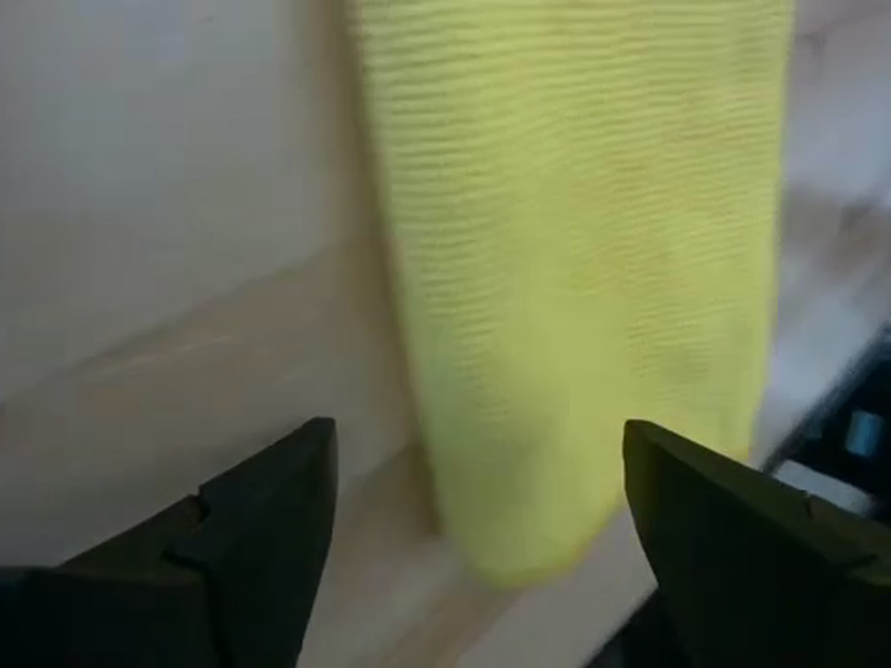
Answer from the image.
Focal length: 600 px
forward fingertip travel left to the yellow towel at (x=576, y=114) = 1.6 cm.
left or right from the gripper to the yellow towel = Right.
vertical TCP jog to the yellow towel in wrist frame = 5.7 cm up.
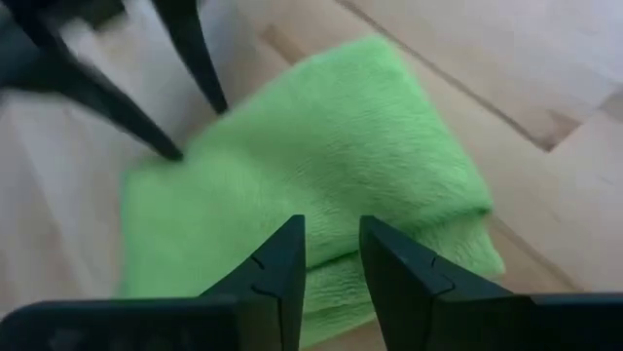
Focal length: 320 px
forward fingertip travel left to the green cloth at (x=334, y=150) = 3.3 cm.
vertical TCP jog to the green cloth in wrist frame = 1.8 cm up.
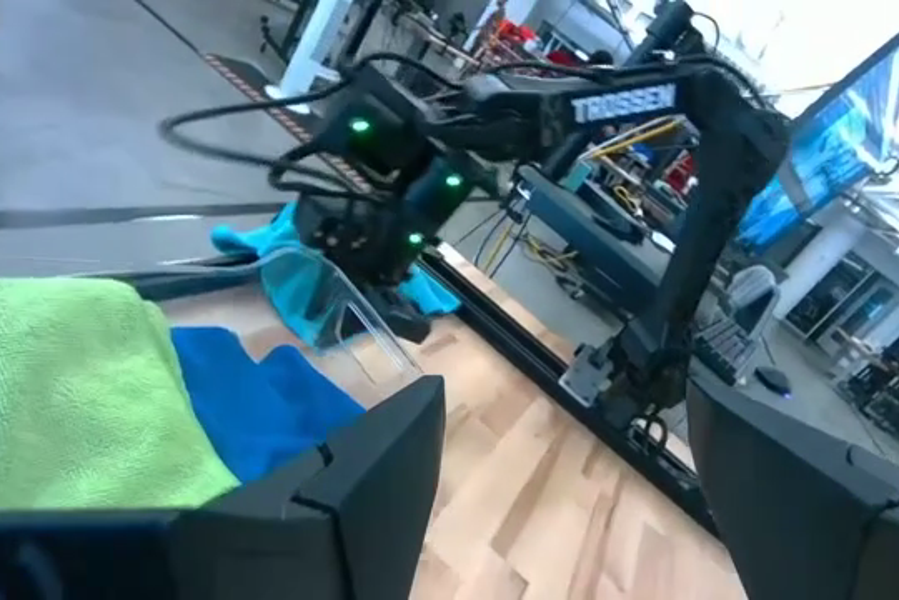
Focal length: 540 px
forward fingertip travel left to the lime green towel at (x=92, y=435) = 9.7 cm.
vertical TCP jog to the lime green towel in wrist frame = 7.4 cm down.
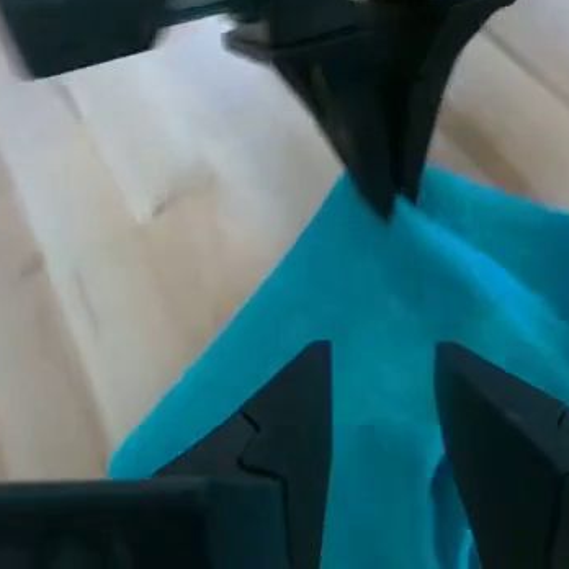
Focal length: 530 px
forward fingertip travel left to the teal towel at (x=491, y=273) = 7.8 cm.
